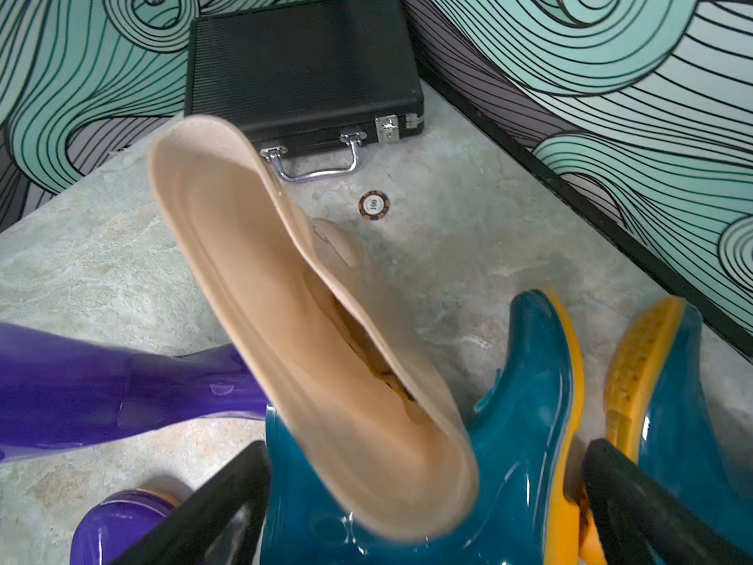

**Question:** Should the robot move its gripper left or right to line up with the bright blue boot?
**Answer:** Right

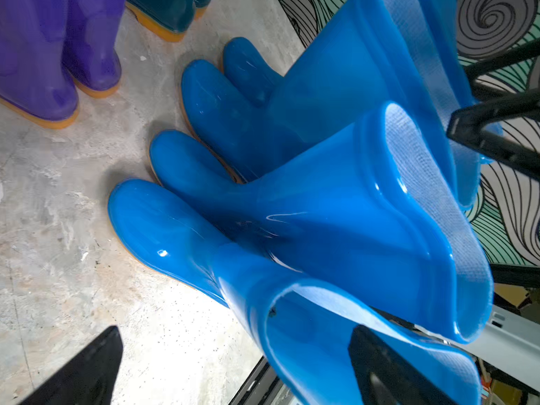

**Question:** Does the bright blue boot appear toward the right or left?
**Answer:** Right

